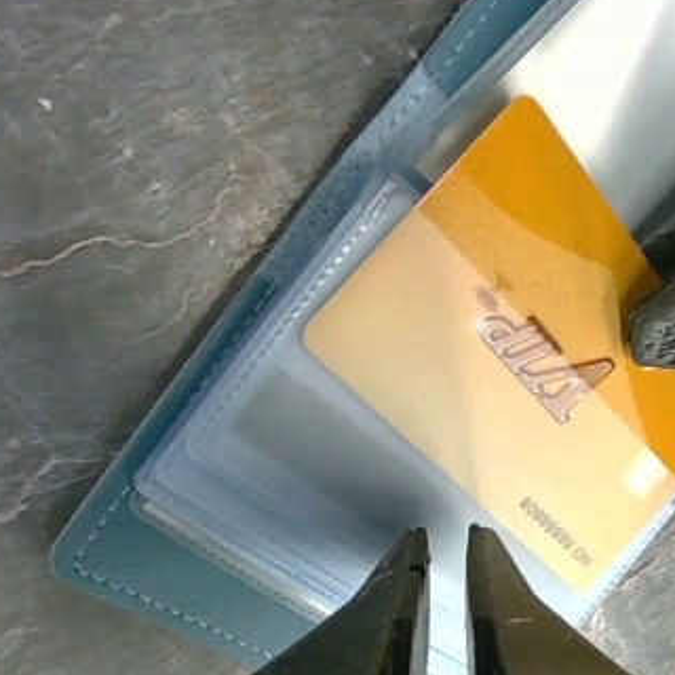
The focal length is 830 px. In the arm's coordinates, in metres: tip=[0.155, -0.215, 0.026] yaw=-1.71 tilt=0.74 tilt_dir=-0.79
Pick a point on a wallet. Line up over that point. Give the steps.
Wallet: at (549, 15)
Going straight down, the gripper lands at: (399, 520)
Error right in the picture ≈ 0.027 m
Error up in the picture ≈ 0.092 m
Picture right, in the arm's axes = (cos(yaw), sin(yaw)) = (cos(-1.71), sin(-1.71)) = (-0.139, -0.990)
Picture up, in the arm's axes = (-sin(yaw), cos(yaw)) = (0.990, -0.139)
Move = error right × picture right + error up × picture up = 0.027 × (-0.139, -0.990) + 0.092 × (0.990, -0.139) = (0.087, -0.040) m
New position = tip + move = (0.155, -0.215) + (0.087, -0.040) = (0.242, -0.255) m
Distance to move = √(0.087² + (-0.040)²) = 0.096 m
Lined up already (within 0.02 m)? 0.096 ≥ 0.02, so no
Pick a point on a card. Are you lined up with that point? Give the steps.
Card: at (477, 328)
Going straight down, the gripper lands at: (399, 520)
Error right in the picture ≈ 0.007 m
Error up in the picture ≈ 0.040 m
Picture right, in the arm's axes = (cos(yaw), sin(yaw)) = (cos(-1.71), sin(-1.71)) = (-0.139, -0.990)
Picture up, in the arm's axes = (-sin(yaw), cos(yaw)) = (0.990, -0.139)
Move = error right × picture right + error up × picture up = 0.007 × (-0.139, -0.990) + 0.040 × (0.990, -0.139) = (0.039, -0.012) m
New position = tip + move = (0.155, -0.215) + (0.039, -0.012) = (0.194, -0.227) m
Distance to move = √(0.039² + (-0.012)²) = 0.041 m
Lined up (within 0.02 m)? 0.041 ≥ 0.02, so no
